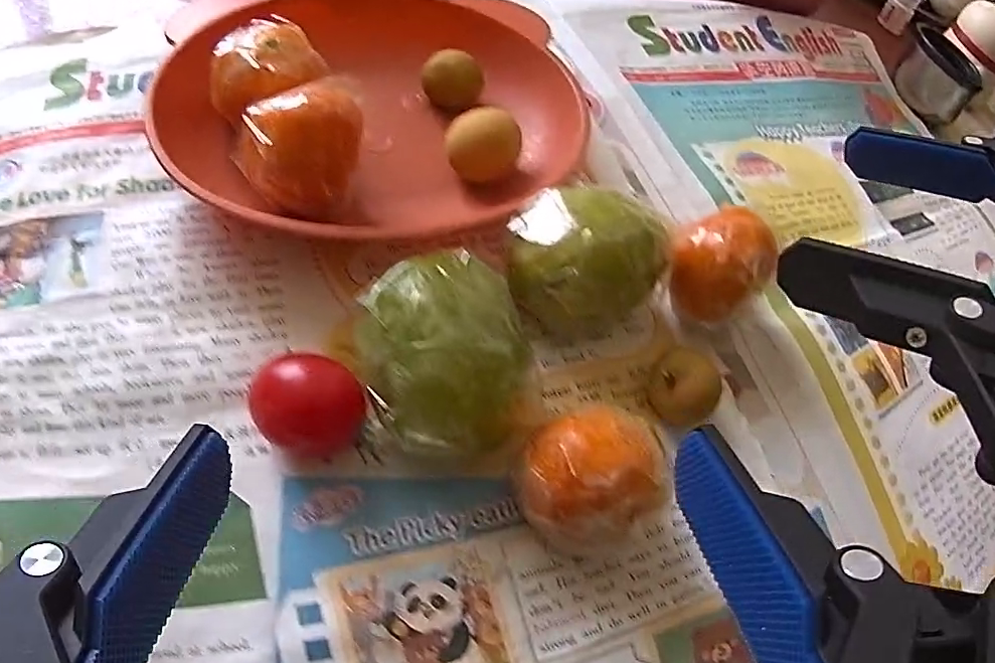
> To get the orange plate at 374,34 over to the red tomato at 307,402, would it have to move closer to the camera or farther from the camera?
Closer
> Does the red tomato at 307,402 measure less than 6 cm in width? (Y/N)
Y
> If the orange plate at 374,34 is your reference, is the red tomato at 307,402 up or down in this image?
Down
